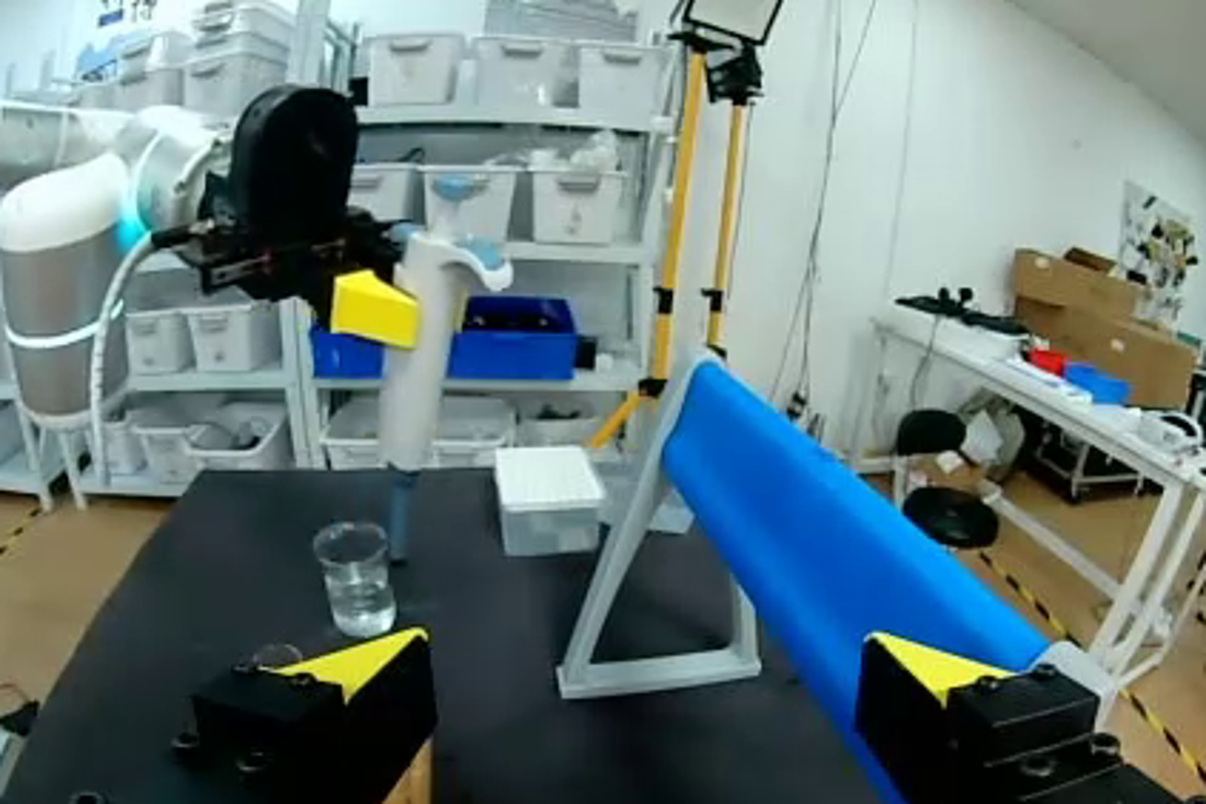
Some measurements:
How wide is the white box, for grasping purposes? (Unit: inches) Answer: around 4.3 in
